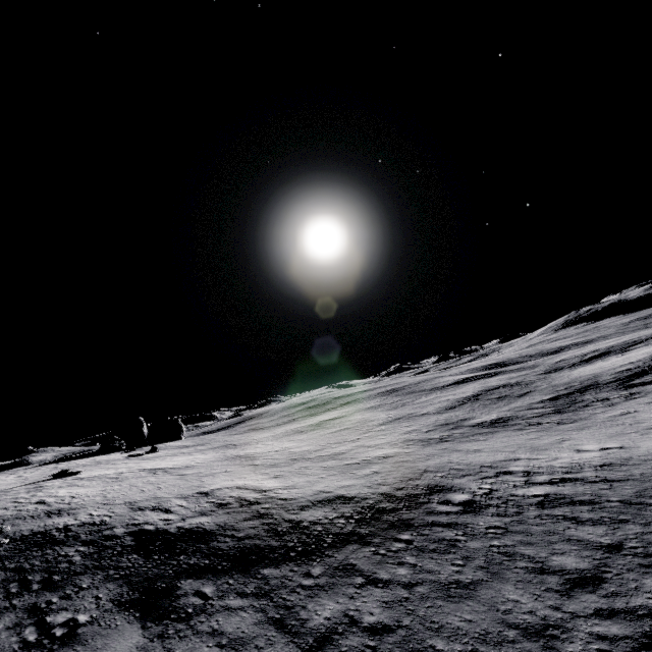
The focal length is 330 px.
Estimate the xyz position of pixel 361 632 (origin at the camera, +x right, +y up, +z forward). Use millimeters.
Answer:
(1071, -9332, 9938)

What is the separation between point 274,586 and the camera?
42.5 ft

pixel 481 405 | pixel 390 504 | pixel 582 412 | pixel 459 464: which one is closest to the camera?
pixel 390 504

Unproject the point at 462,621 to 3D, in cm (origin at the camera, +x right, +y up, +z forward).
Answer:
(395, -860, 948)

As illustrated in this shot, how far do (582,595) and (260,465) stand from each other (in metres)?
27.4

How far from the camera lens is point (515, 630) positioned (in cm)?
885

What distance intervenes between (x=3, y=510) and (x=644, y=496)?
121 ft

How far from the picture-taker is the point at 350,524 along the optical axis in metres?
16.7

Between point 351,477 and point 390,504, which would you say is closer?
point 390,504

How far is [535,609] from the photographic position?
9328 mm

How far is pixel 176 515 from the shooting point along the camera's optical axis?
67.6ft

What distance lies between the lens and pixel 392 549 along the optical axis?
13.8m

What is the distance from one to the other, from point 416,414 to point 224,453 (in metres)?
27.1

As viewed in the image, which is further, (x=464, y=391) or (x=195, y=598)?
(x=464, y=391)

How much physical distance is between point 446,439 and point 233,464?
71.7 ft

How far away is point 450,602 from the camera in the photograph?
1028cm

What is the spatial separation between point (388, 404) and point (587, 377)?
32.5 meters

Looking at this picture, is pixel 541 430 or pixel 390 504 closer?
pixel 390 504

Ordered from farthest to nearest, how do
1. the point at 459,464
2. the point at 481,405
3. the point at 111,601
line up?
the point at 481,405, the point at 459,464, the point at 111,601

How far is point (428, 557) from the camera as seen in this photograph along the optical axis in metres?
12.7

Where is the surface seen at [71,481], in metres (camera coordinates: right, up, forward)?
(-25.46, -15.56, 32.66)

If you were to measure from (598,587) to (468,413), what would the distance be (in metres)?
28.8

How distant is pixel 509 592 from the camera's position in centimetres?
1015
